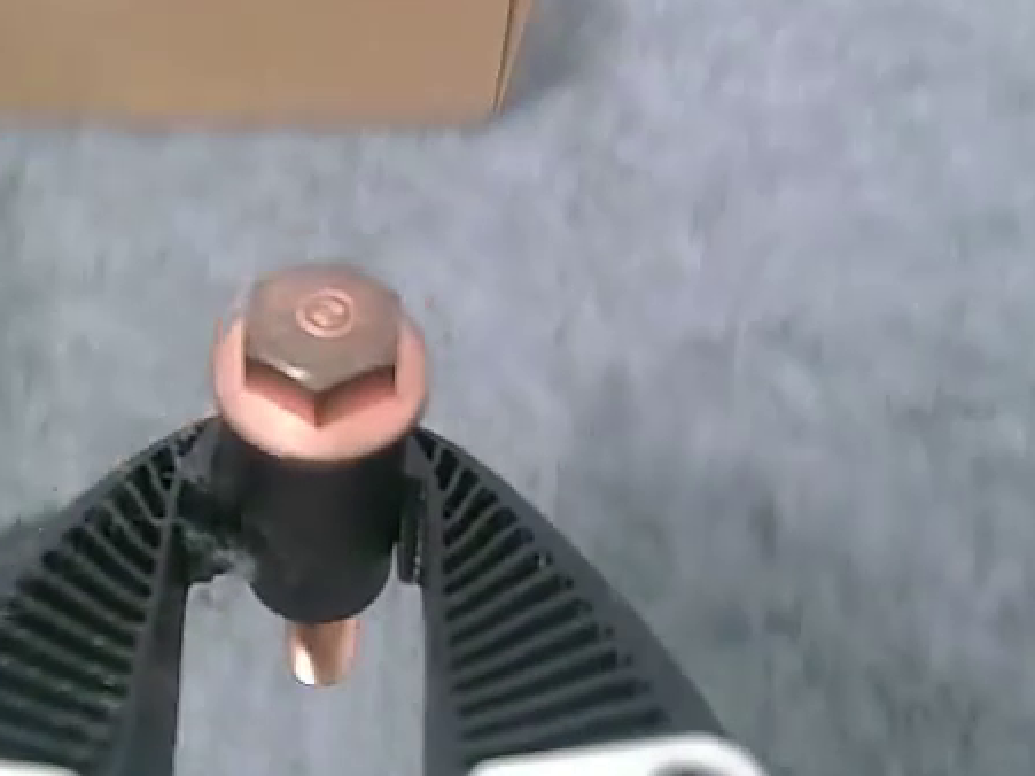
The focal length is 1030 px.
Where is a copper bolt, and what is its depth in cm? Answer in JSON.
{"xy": [317, 347], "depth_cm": 9.5}
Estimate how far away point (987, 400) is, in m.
0.27
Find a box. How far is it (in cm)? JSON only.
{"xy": [170, 30], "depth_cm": 28.7}
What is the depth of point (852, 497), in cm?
25.7
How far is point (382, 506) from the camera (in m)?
0.11
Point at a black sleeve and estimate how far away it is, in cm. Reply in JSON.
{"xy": [310, 524], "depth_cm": 10.9}
